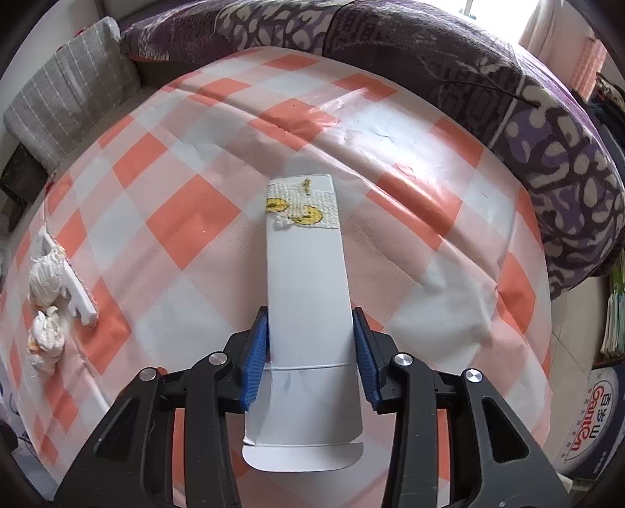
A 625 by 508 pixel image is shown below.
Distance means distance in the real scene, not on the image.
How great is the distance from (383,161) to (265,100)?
0.417 ft

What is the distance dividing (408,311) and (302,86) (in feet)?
0.756

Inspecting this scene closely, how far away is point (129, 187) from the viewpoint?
0.165 metres

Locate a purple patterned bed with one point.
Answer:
[469, 59]

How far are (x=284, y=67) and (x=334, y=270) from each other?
0.271 metres

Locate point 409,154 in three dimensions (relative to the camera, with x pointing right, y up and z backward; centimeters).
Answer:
(7.6, 7.9, -16.7)

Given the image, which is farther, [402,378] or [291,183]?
[291,183]

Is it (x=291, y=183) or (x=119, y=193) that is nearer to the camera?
(x=291, y=183)

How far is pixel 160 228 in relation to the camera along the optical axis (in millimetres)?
150

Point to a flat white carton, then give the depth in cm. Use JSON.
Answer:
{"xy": [309, 274], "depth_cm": 12.0}

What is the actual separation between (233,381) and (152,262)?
11.6 cm

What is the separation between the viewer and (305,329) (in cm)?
10.7

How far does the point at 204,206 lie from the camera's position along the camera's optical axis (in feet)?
0.509

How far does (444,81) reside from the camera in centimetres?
19.9

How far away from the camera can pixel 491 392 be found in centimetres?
5.3

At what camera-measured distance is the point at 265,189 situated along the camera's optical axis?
15.7 centimetres

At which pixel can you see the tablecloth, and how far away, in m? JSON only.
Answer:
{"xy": [188, 211], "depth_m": 0.154}

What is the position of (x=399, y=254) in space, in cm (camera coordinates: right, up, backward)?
(5.2, 0.1, -13.7)

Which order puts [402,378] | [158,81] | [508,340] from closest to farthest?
[402,378] < [508,340] < [158,81]

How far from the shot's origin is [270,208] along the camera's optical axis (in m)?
0.136
